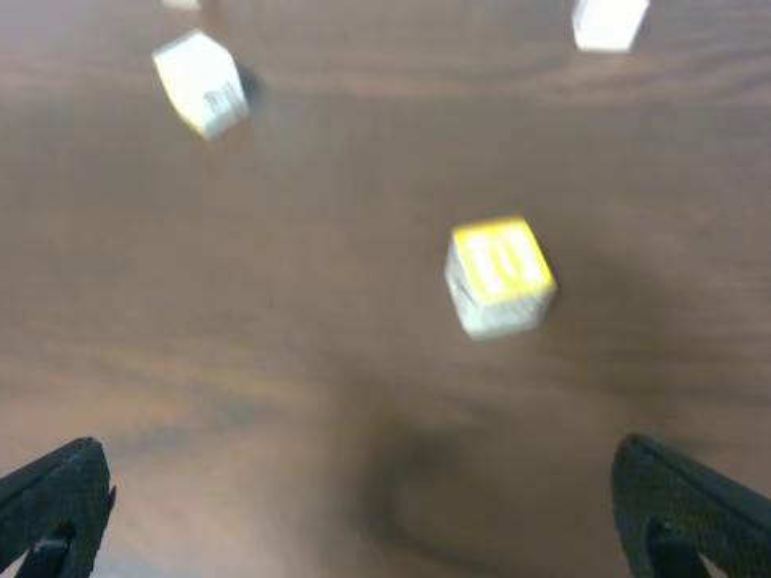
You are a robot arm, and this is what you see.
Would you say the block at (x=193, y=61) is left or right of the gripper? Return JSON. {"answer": "left"}
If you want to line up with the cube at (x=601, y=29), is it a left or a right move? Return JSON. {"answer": "right"}
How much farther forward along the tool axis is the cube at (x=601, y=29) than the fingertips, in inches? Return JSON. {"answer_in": 10.2}
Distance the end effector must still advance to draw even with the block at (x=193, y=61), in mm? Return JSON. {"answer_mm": 217}
